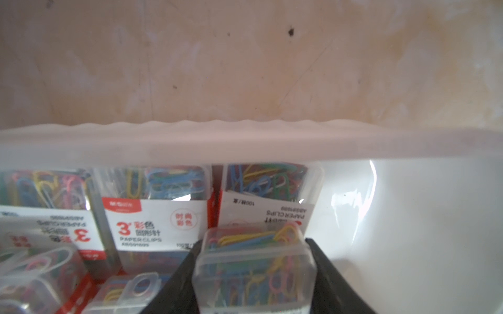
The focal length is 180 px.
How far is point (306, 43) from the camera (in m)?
0.091
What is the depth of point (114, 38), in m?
0.085
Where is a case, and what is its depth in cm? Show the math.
Location: (255, 268)
Edge pixels: (195, 267), (316, 268)
Size in pixels = √((316 − 195)² + (268 − 267)²) = 121 px
True size ≈ 4.9 cm
Distance from the camera = focal length × true size / size in pixels = 180 × 4.9 / 121 = 7.3 cm
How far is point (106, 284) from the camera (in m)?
0.094
